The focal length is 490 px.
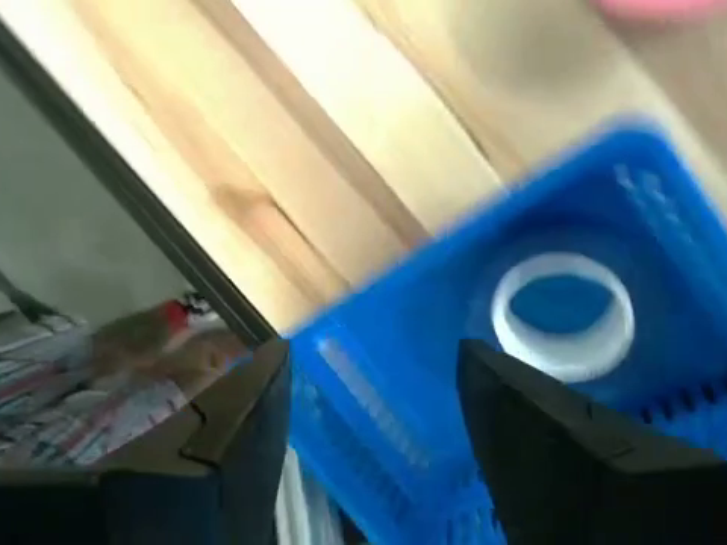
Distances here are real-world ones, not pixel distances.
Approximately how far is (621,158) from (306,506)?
7.27 inches

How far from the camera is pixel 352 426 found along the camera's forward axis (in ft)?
0.721

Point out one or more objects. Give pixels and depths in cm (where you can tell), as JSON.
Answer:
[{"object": "white tape roll", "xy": [562, 315], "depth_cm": 19.5}, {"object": "blue basket", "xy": [689, 227]}]

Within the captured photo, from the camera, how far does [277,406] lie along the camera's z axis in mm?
87

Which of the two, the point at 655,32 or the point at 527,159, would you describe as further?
the point at 527,159

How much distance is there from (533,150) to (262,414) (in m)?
0.150

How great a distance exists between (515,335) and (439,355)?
0.124 ft

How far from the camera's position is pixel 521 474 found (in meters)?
0.079

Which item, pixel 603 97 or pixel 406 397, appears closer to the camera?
pixel 603 97

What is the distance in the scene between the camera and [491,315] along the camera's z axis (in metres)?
0.203

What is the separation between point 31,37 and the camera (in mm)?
240

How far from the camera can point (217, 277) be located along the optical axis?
0.247 m

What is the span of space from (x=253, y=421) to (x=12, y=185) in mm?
987

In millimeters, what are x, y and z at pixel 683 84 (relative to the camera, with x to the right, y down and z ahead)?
(103, -61, 161)

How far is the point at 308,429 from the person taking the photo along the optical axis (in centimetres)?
20.5

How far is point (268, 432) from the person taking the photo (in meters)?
0.081

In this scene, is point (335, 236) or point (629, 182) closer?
point (629, 182)

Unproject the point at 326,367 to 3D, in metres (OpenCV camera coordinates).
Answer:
(-0.017, 0.042, 0.218)
